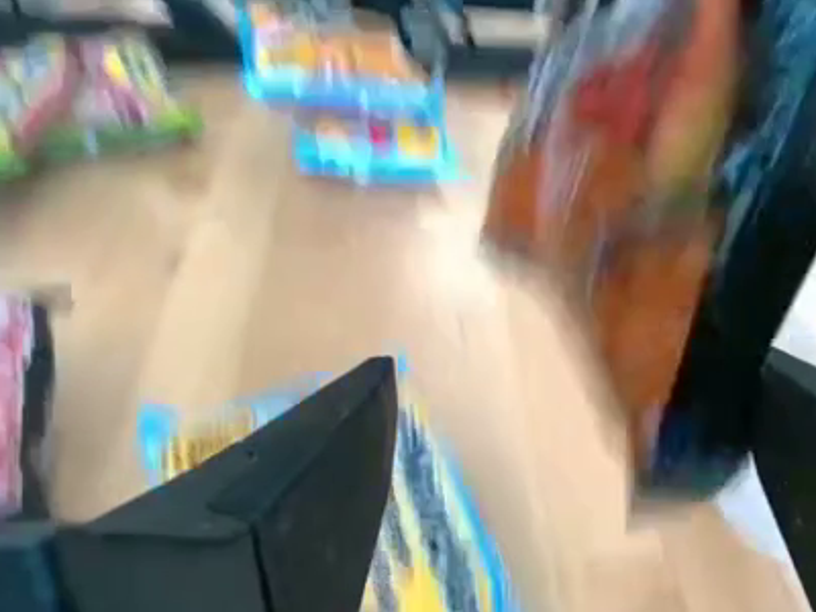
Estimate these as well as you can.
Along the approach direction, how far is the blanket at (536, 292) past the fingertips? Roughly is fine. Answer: I can't see the blanket here.
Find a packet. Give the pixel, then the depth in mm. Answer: (631, 180), 102 mm
